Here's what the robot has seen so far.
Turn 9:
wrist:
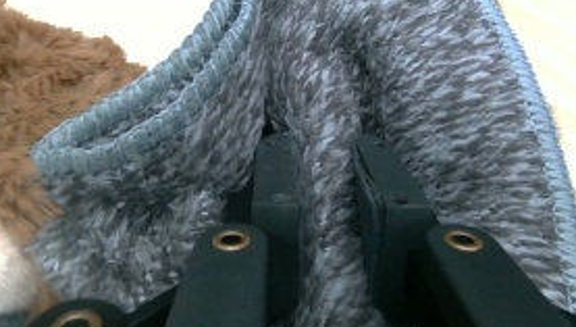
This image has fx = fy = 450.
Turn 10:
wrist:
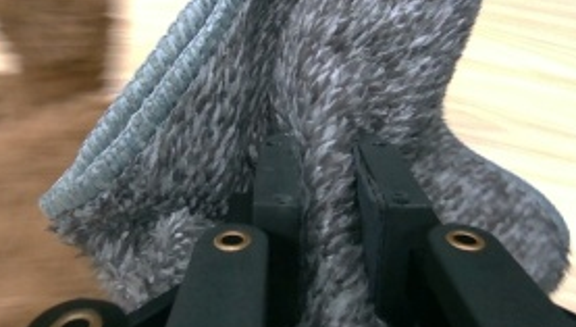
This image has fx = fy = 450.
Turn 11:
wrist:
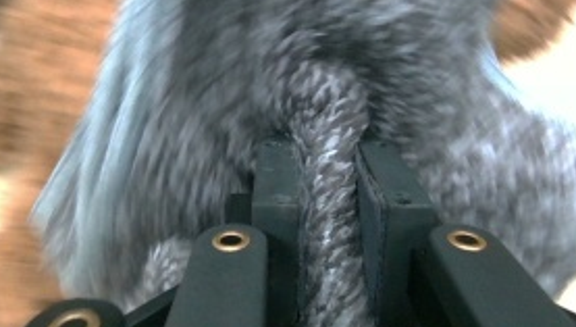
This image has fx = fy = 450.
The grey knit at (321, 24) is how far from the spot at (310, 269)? 0.05 m.
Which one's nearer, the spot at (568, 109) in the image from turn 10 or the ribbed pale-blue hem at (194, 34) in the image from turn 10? The ribbed pale-blue hem at (194, 34) in the image from turn 10.
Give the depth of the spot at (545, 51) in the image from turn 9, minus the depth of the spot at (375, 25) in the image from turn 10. 0.16 m.
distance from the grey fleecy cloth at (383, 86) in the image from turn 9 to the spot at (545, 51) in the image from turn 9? 0.21 m.
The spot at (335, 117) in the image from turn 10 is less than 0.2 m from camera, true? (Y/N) Y.
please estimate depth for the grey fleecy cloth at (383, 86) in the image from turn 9 0.11 m.
